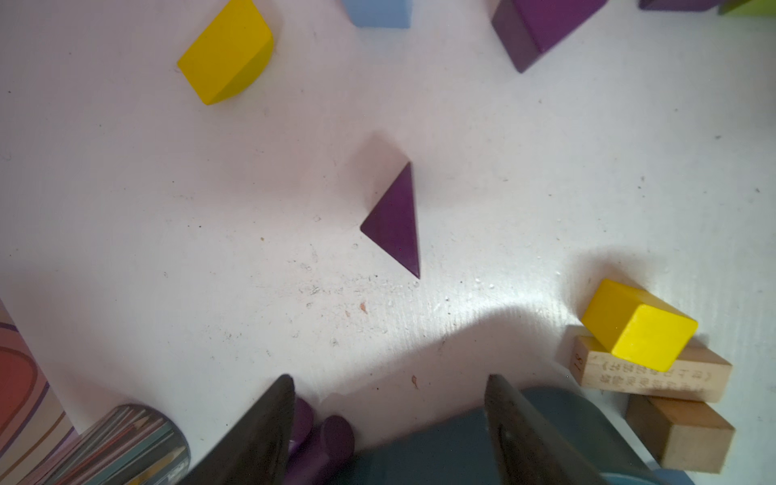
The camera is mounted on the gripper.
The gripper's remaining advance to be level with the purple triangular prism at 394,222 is 2.5 inches.
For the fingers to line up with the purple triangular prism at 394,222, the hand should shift 0.1 inches right.
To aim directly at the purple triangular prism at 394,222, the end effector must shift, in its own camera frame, up.
